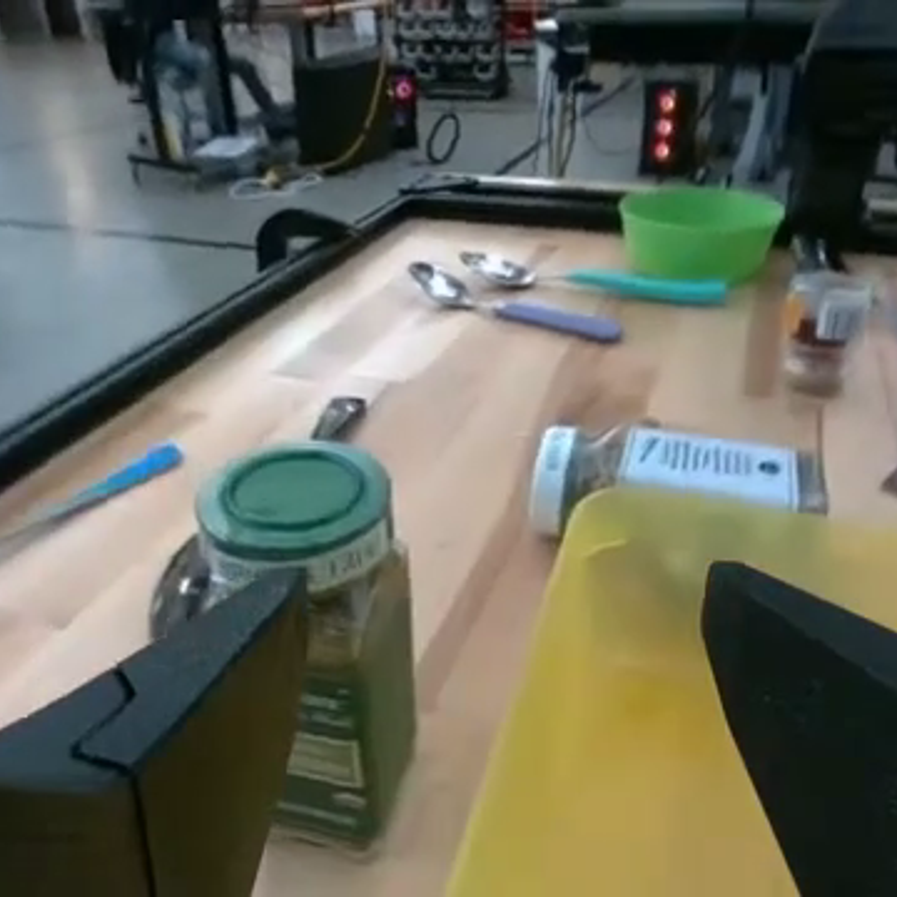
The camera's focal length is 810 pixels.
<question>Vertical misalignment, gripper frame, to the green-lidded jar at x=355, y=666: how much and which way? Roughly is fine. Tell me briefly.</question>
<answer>Target offset 6 cm down.</answer>
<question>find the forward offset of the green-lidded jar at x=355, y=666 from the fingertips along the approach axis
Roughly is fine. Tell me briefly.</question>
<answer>Approx. 6 cm.</answer>
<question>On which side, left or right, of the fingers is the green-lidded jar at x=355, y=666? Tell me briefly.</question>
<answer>That's left.</answer>
